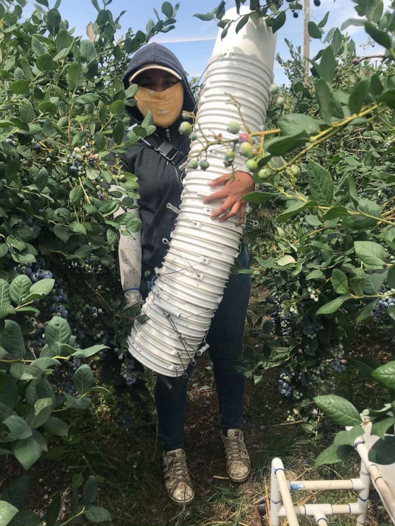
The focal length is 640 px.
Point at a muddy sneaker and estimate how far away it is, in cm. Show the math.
Position in the image: (177, 477)
Endpoints: (172, 450), (183, 503)
Span in the image = sqrt((183 - 172)^2 + (503 - 450)^2) = 54 px
True span ≈ 20.7 cm
Depth = focal length * true span / span in the image = 640 * 20.7 / 54 = 245.3 cm
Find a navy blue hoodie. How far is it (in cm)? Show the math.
Position in the image: (155, 164)
Endpoints: (151, 269), (159, 45)
Span in the image = sqrt((159 - 151)^2 + (269 - 45)^2) = 224 px
True span ≈ 77.5 cm
Depth = focal length * true span / span in the image = 640 * 77.5 / 224 = 221.4 cm
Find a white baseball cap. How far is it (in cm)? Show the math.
Position in the image: (154, 68)
Endpoints: (130, 75), (178, 73)
Span in the image = sqrt((178 - 130)^2 + (75 - 73)^2) = 48 px
True span ≈ 15.9 cm
Depth = focal length * true span / span in the image = 640 * 15.9 / 48 = 212.0 cm
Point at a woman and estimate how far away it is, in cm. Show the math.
Position in the image: (151, 253)
Endpoints: (154, 43), (192, 498)
Span in the image = sqrt((192 - 154)^2 + (498 - 43)^2) = 457 px
True span ≈ 158.9 cm
Depth = focal length * true span / span in the image = 640 * 158.9 / 457 = 222.5 cm
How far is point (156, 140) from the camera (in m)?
2.249
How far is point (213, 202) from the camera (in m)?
1.903
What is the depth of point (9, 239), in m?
1.719
